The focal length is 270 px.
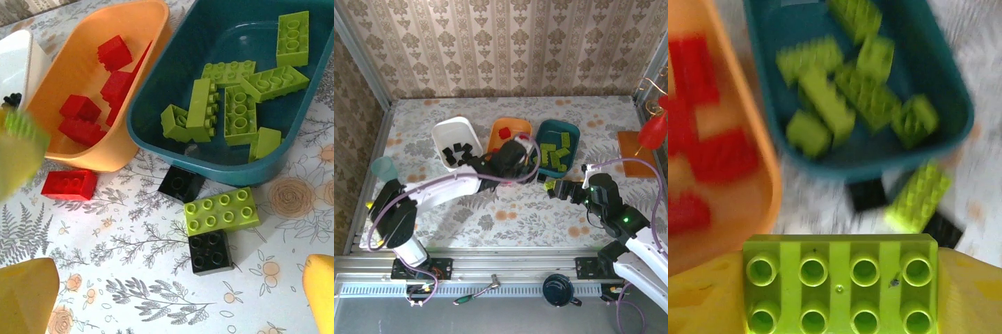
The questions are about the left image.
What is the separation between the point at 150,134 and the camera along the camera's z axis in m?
0.295

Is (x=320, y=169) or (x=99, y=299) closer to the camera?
(x=320, y=169)

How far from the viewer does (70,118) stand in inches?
14.42

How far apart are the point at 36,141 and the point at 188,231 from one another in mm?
146

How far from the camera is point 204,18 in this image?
0.328 m

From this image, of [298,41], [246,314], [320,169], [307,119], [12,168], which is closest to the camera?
[12,168]

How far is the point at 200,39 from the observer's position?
0.332m

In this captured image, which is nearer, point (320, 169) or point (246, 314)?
point (246, 314)

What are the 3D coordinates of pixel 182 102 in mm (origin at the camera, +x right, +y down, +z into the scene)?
(19, -78, 329)

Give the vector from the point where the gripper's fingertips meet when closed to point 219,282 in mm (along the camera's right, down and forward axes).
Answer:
(41, 65, 139)

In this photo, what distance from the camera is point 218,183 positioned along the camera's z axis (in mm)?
275

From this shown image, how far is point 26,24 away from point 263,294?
756mm

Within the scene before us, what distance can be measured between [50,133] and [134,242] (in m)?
0.203

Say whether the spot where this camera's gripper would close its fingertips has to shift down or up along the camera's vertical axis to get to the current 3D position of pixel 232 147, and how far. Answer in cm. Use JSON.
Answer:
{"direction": "up", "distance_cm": 5.6}

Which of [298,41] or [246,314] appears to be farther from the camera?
[298,41]

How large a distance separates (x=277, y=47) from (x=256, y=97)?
0.076m

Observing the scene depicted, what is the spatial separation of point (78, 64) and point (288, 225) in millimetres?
362

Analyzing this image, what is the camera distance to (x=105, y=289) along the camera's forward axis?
0.894ft

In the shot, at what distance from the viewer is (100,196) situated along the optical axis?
329 mm

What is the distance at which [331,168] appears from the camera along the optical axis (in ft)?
0.775

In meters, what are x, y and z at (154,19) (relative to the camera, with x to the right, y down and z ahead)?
(-0.017, -0.205, 0.377)

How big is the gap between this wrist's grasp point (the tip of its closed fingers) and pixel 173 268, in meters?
0.172

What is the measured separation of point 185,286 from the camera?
0.243 m

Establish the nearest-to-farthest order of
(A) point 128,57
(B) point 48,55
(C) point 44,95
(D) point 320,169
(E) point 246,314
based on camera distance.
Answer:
(E) point 246,314
(D) point 320,169
(C) point 44,95
(A) point 128,57
(B) point 48,55

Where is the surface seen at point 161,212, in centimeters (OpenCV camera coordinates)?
(-0.6, 4.8, 28.6)

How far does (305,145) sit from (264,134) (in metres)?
0.051

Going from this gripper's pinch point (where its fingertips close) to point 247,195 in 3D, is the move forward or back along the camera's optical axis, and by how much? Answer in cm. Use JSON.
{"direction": "forward", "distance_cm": 14.2}
